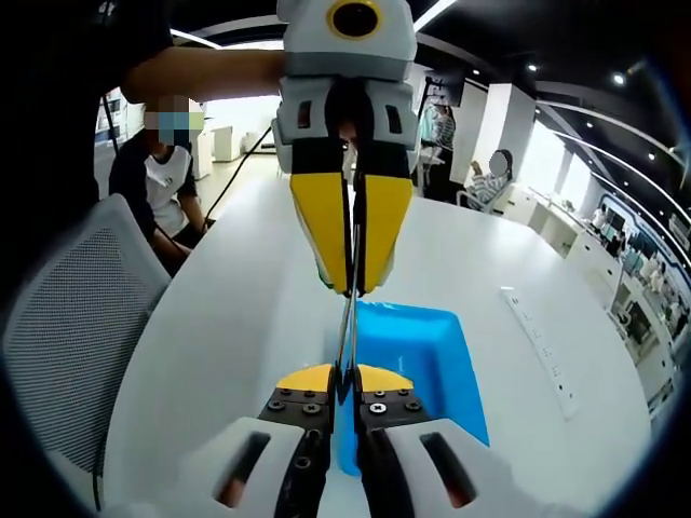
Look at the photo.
i need the depth for point (370, 313)
Answer in millimetres. about 232 mm
Let me know the depth of point (380, 373). Answer in millimetres. about 100 mm
State how much farther from the camera point (528, 199) is than point (427, 324). Answer in millimetres. about 1976 mm
How far off is point (306, 298) from whoever took this picture (millimetres)? about 294 mm
Between point (270, 157) and point (511, 365), which is nearer the lens? point (511, 365)
